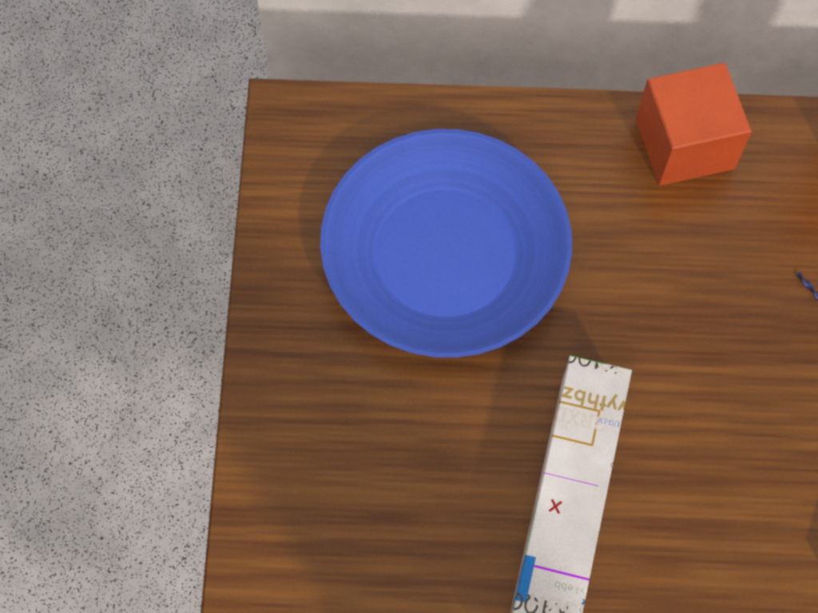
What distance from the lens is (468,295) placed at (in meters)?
0.925

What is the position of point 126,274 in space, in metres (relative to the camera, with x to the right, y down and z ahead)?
(-0.356, -0.040, 1.792)

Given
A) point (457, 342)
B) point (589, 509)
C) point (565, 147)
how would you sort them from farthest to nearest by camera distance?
point (565, 147) → point (457, 342) → point (589, 509)

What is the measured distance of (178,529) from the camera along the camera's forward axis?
166.9 cm

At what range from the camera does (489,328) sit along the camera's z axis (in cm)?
90.6

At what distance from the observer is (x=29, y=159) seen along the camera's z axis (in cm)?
185.3

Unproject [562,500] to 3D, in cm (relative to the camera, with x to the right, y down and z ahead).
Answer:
(9.0, 11.4, 83.0)

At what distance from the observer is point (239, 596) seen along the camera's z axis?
85.5 cm

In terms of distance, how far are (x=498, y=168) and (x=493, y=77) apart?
0.892ft

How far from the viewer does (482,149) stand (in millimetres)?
948

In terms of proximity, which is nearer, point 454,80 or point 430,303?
point 430,303

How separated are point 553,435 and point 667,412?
0.312 ft

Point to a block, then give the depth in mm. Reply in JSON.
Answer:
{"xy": [692, 124], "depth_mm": 917}

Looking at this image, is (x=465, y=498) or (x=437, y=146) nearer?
(x=465, y=498)

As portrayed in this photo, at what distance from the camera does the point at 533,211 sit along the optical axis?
3.076 feet

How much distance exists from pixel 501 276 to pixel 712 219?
0.149m

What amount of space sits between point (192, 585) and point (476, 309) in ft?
2.768

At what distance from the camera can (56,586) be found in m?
1.643
